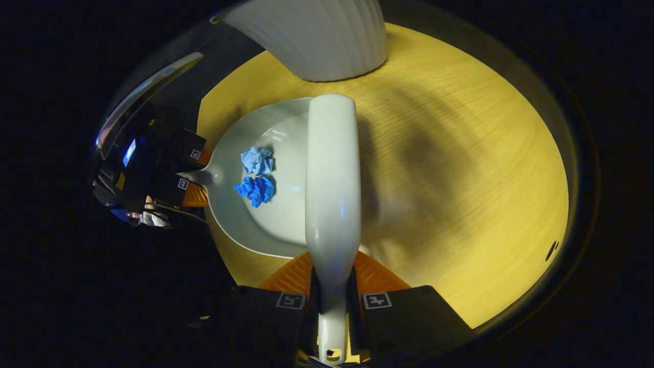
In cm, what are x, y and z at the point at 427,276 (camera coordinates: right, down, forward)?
(12.3, 12.4, 14.5)

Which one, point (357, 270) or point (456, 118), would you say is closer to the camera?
point (357, 270)

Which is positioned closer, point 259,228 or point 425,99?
point 425,99

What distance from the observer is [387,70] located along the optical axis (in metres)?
0.165

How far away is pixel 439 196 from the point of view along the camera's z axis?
148 millimetres

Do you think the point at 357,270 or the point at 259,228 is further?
the point at 259,228

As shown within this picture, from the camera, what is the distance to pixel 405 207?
16.3 centimetres

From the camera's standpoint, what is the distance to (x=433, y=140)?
0.150 metres

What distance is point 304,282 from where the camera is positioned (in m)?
0.083

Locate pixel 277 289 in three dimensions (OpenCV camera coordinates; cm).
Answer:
(-2.9, 6.6, 7.4)

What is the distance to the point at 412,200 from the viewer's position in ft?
0.526

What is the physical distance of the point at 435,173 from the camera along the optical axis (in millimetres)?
150

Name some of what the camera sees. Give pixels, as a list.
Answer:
- dustpan [230,204]
- dark blue ball [255,190]
- bin [317,36]
- light blue ball [257,159]
- broom handle [332,179]

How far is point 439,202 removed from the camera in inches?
5.81

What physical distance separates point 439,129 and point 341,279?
7.67 inches

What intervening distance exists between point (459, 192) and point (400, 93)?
0.154 m

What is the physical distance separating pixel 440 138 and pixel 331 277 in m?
0.188

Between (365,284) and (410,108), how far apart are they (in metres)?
0.208
